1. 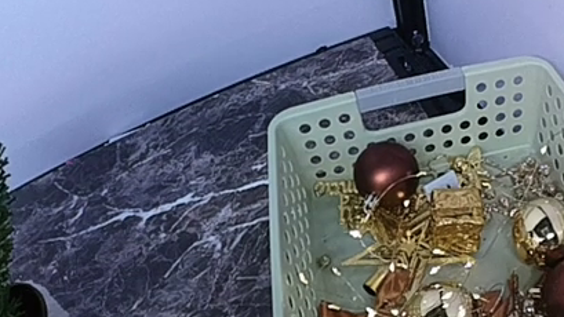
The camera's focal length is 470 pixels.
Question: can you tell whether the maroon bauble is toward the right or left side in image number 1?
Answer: Right.

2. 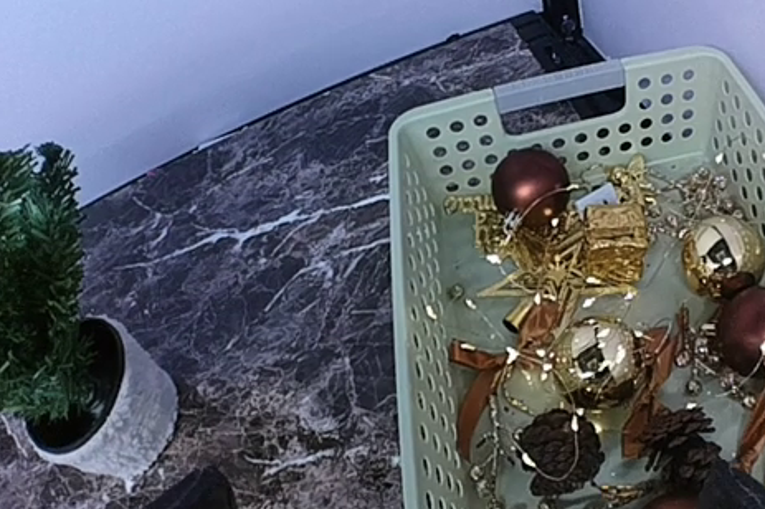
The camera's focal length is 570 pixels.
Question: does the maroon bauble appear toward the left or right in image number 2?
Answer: Right.

